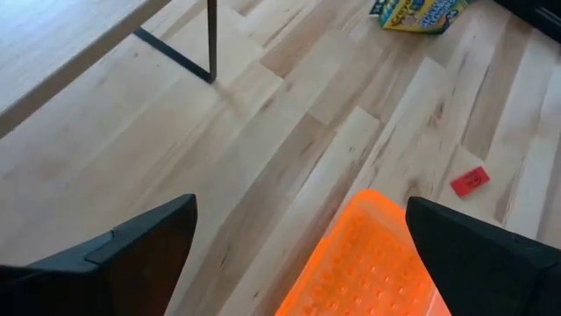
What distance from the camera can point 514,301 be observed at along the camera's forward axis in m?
0.065

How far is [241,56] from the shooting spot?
13.08 inches

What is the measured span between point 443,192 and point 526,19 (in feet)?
1.261

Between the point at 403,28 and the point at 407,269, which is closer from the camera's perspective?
the point at 407,269

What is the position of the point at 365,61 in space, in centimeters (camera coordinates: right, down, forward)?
(10.9, -12.9, 37.0)

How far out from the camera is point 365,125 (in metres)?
0.336

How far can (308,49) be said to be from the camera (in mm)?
356

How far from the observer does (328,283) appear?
26.8 centimetres

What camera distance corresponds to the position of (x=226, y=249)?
0.854 feet

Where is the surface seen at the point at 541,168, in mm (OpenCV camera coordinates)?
(341, 11, 371)

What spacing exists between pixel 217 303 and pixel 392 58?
1.181 ft

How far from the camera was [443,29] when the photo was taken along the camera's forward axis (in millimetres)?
404

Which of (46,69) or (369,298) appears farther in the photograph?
(369,298)

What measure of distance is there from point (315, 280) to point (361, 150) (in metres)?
0.149

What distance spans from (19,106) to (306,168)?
0.230 m

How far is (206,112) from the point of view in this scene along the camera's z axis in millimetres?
301

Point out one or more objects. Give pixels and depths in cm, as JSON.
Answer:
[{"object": "orange tray", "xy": [377, 264], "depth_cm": 28.2}]

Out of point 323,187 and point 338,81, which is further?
point 338,81
